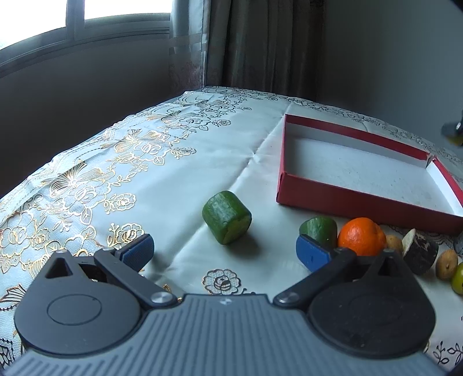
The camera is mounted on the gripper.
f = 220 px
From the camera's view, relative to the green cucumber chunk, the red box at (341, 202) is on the right.
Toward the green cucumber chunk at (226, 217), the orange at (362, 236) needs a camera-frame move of 9.8 centimetres to the left, 1.4 centimetres up and 2.3 centimetres forward.
